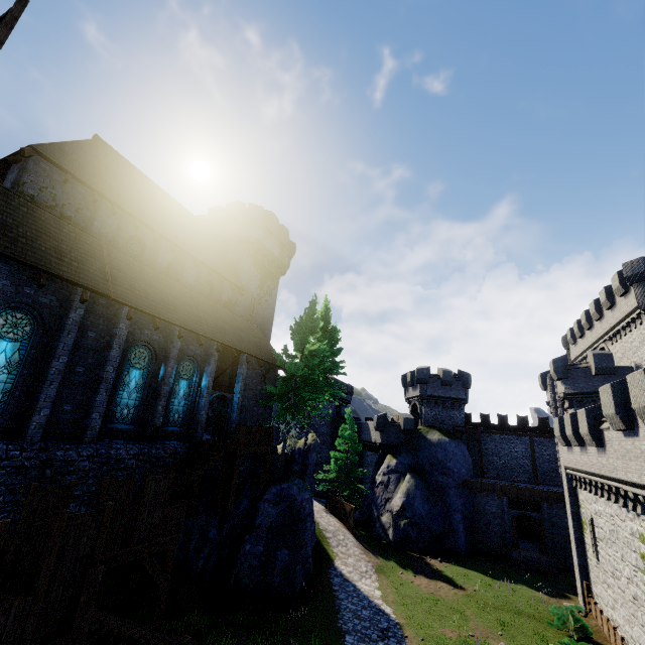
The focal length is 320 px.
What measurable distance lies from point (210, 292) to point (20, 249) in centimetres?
1329

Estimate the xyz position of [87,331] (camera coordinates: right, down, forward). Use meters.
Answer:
(-9.87, 0.36, 13.52)

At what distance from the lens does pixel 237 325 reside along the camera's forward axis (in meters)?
23.8

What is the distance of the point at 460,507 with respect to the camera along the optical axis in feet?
98.9

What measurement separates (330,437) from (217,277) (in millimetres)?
34109

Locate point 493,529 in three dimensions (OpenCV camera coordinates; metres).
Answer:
(15.56, 18.86, 29.38)

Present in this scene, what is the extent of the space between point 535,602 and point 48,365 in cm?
2985

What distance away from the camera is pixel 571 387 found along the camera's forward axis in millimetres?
29062

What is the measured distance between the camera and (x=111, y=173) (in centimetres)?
1903

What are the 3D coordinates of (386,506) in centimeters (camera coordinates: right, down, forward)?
(633, 1821, 3192)

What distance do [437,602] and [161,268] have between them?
26.7m

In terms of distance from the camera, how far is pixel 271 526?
18.2 metres

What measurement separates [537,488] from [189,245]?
36.2m

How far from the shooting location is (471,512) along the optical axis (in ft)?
98.8

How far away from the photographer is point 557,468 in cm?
3438

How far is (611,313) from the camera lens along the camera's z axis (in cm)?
2905

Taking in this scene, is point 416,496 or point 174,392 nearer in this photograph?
point 174,392

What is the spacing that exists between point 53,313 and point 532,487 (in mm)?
37929

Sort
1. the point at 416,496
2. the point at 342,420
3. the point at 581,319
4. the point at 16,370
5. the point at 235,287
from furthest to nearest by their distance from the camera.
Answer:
the point at 342,420
the point at 581,319
the point at 416,496
the point at 235,287
the point at 16,370

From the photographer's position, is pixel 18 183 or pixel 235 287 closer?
pixel 18 183

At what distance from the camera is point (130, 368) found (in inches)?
601

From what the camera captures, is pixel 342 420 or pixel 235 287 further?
pixel 342 420

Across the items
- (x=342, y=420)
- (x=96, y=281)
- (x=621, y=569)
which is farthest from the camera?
(x=342, y=420)
